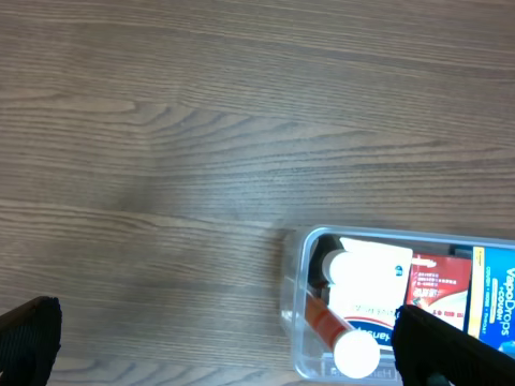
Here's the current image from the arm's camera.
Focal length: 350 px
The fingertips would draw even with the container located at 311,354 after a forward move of 15.3 centimetres.
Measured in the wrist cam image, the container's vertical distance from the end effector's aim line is 20.3 centimetres down.
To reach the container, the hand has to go right.
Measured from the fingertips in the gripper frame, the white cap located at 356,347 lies 9.7 centimetres right, 14.2 centimetres down and 10.9 centimetres forward.
